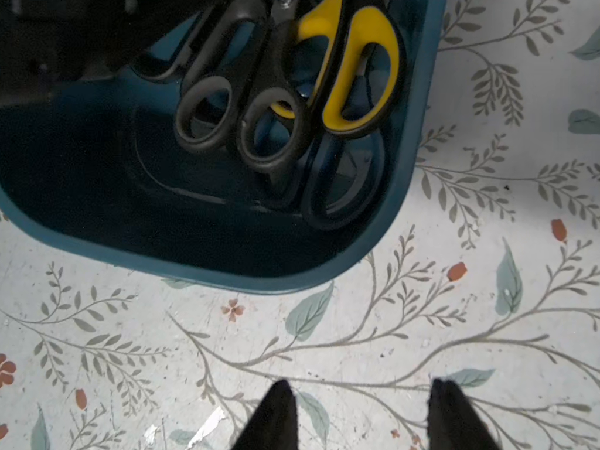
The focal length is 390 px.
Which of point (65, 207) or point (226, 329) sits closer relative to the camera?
point (65, 207)

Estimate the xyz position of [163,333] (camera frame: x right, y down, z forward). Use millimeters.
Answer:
(-67, 50, 226)

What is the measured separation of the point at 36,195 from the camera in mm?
163

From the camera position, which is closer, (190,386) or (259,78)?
(259,78)

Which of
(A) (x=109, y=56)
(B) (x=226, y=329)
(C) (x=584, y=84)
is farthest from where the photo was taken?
(B) (x=226, y=329)

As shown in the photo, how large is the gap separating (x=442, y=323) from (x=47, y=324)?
207 millimetres

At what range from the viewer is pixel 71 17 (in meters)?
0.092

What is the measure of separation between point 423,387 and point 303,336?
0.205ft

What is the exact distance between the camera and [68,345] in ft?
0.789

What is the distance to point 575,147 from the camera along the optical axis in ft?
0.536

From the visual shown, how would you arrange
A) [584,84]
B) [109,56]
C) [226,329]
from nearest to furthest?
[109,56] < [584,84] < [226,329]

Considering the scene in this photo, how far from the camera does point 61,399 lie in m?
0.243

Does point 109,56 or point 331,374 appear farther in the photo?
point 331,374

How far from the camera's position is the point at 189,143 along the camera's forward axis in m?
0.186

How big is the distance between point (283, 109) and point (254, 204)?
45 millimetres

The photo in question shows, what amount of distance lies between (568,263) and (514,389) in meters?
0.060

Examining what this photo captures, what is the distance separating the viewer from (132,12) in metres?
0.107

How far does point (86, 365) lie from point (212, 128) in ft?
0.446

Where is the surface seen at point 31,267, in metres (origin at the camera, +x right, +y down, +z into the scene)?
(-0.140, 0.019, 0.245)

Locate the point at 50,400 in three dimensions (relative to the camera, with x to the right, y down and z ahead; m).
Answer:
(-0.127, 0.083, 0.245)

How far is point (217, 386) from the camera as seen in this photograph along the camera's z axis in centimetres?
21.9

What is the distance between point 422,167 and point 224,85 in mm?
98

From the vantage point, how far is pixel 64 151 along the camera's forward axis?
0.178 metres
